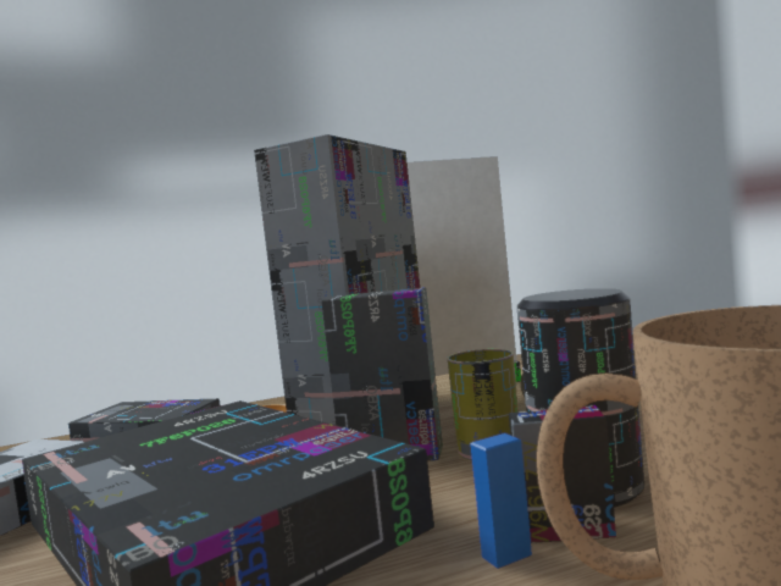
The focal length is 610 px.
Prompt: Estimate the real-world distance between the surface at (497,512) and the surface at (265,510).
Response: 0.111 metres

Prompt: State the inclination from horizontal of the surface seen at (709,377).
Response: 89 deg

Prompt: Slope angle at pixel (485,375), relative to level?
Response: 90 deg

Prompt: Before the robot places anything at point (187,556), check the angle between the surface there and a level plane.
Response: 89 deg

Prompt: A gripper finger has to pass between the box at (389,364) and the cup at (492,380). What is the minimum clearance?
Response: 0.012 metres

